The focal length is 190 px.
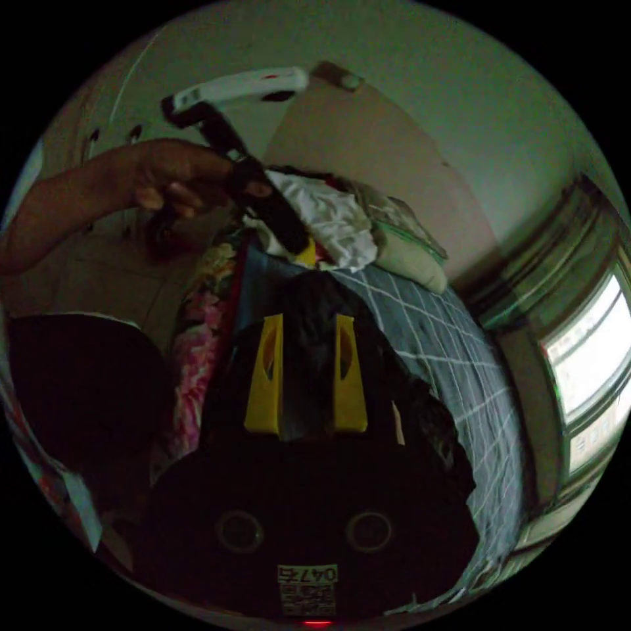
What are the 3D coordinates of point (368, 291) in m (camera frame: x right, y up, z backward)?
(0.137, 0.076, -0.487)

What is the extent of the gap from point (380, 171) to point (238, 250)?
82.2 cm

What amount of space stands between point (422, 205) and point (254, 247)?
3.325 ft

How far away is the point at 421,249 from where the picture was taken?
0.649 metres

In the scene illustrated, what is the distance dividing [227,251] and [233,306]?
0.477 ft

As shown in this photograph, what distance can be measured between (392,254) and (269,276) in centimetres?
43.7

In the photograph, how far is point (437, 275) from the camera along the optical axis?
0.716 meters

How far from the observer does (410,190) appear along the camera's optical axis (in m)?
0.774

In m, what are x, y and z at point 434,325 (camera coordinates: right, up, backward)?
(0.443, -0.023, -0.621)

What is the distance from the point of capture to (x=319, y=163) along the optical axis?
66.3 centimetres

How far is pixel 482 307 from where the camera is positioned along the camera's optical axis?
4.007ft

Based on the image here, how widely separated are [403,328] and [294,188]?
466 millimetres

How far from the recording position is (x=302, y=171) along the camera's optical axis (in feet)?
2.239

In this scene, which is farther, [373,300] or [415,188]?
[415,188]

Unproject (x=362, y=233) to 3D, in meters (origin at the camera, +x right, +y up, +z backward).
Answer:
(0.108, 0.207, -0.414)

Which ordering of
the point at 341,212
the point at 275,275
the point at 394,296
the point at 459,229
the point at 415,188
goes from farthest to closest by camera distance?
the point at 459,229 > the point at 415,188 > the point at 394,296 > the point at 341,212 > the point at 275,275

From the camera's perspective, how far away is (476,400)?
20.11 inches

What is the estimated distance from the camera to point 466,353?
0.670 metres

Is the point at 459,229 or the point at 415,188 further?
the point at 459,229

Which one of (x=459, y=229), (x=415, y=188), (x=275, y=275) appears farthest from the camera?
(x=459, y=229)

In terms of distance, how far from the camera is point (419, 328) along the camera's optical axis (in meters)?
0.532

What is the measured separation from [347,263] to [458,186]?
104.0 cm
